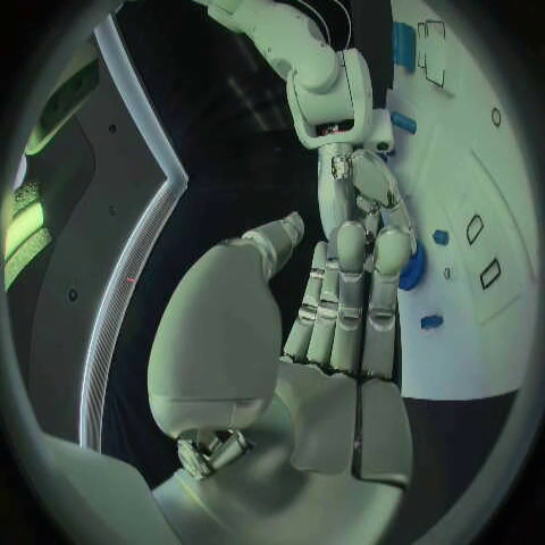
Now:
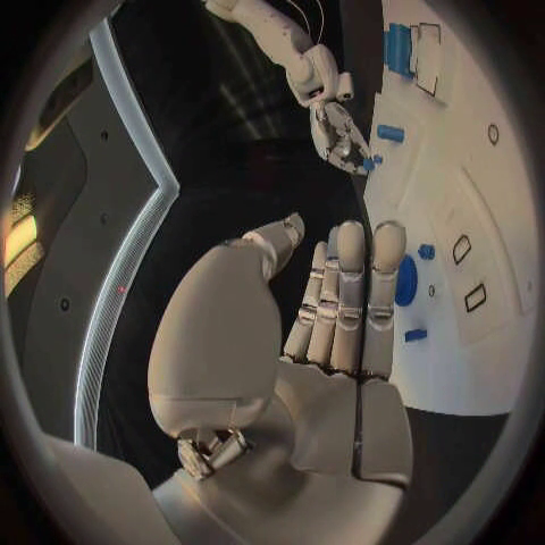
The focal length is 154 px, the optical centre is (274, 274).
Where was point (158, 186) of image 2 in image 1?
[167, 178]
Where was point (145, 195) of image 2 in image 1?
[154, 187]
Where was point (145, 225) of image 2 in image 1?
[154, 217]
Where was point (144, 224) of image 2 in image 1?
[153, 215]
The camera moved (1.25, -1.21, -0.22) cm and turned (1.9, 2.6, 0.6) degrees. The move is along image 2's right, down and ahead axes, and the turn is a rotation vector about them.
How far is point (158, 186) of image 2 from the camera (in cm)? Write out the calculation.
In image 1: (167, 178)
Lens distortion: too large to triangulate
Estimated depth ≈ 88.8 cm
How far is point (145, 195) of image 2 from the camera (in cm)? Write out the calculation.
In image 1: (154, 187)
Lens distortion: too large to triangulate
Estimated depth ≈ 81.5 cm
